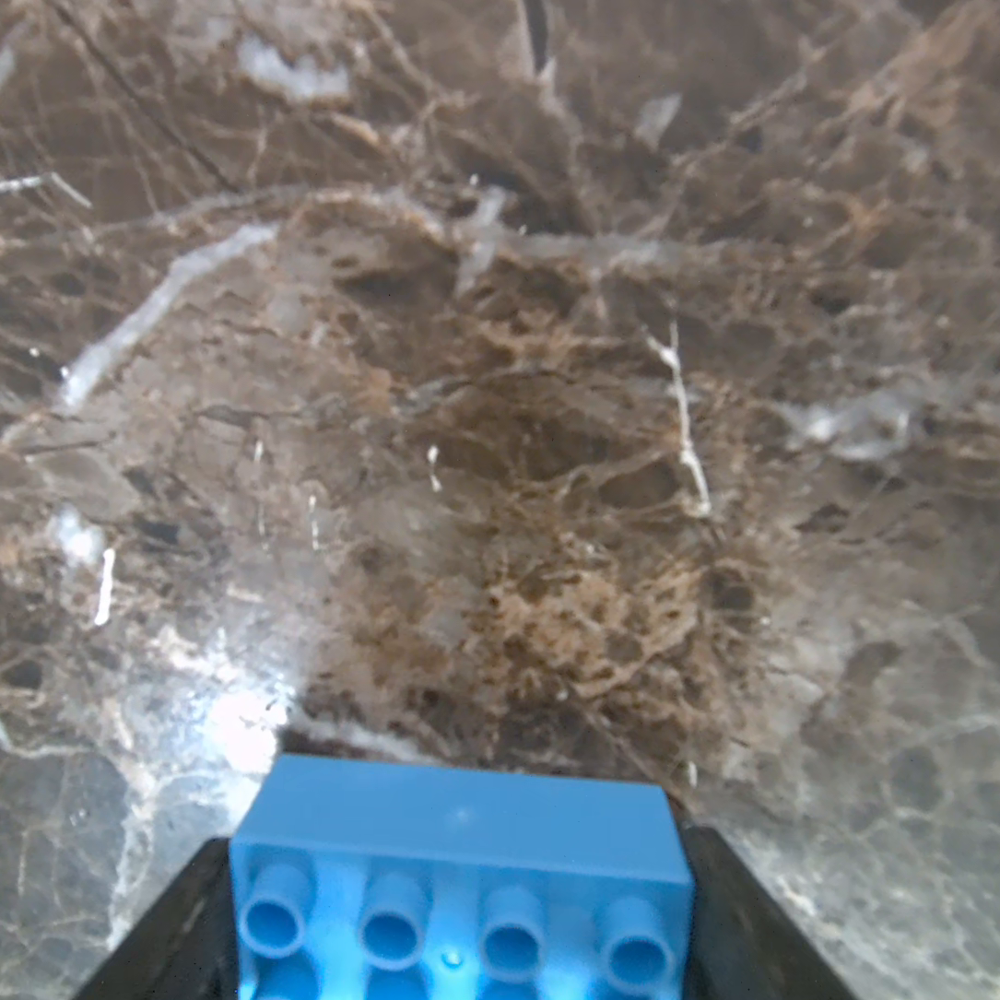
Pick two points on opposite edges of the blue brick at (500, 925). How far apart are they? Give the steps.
Physical span: about 6.0 cm
Edge pixels: (236, 903), (688, 941)
Span in the image = sqrt((688 - 236)^2 + (941 - 903)^2) = 454 px
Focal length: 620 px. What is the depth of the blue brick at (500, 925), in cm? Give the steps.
Depth = focal length * physical span / span in the image = 620 * 6.0 / 454 = 8.2 cm
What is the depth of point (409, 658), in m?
0.100
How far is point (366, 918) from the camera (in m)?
0.082
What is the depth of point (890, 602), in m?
0.091
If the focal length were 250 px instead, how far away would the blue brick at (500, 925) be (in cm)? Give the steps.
Depth = focal length * physical span / span in the image = 250 * 6.0 / 454 = 3.3 cm
